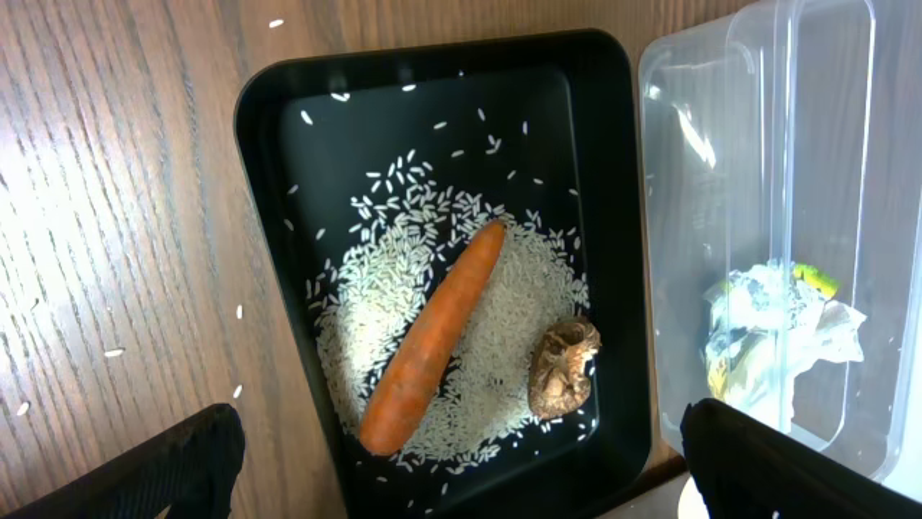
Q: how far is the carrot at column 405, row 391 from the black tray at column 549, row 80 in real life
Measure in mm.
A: About 183 mm.
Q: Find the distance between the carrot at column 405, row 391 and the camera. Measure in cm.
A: 23.1 cm from the camera.
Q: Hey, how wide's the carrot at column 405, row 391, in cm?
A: 2.5 cm, roughly.
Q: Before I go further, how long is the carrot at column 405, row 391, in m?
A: Roughly 0.130 m at its longest.
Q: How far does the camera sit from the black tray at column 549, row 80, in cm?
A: The depth is 25.8 cm.
